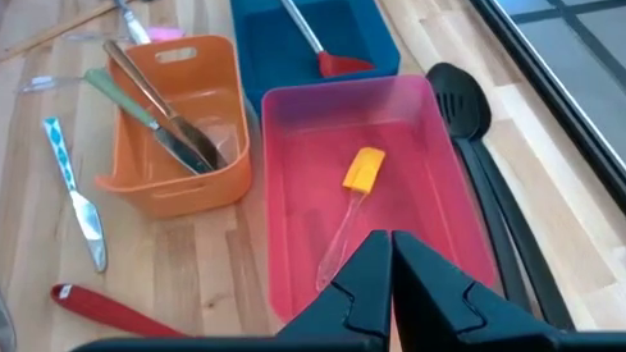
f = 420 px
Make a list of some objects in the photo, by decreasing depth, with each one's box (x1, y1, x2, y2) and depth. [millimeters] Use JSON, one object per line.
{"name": "orange plastic basket", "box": [96, 36, 252, 218], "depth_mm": 516}
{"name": "black plastic spoon", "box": [428, 63, 575, 329], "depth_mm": 511}
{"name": "pink plastic bin", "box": [262, 76, 497, 321], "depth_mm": 506}
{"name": "butter knife", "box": [102, 40, 228, 169], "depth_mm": 466}
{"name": "yellow silicone brush", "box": [316, 147, 385, 291], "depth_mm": 460}
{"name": "butter knife", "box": [84, 68, 214, 174], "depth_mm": 456}
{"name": "butter knife", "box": [42, 116, 106, 273], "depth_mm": 436}
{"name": "red handle utensil", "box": [50, 284, 189, 338], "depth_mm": 380}

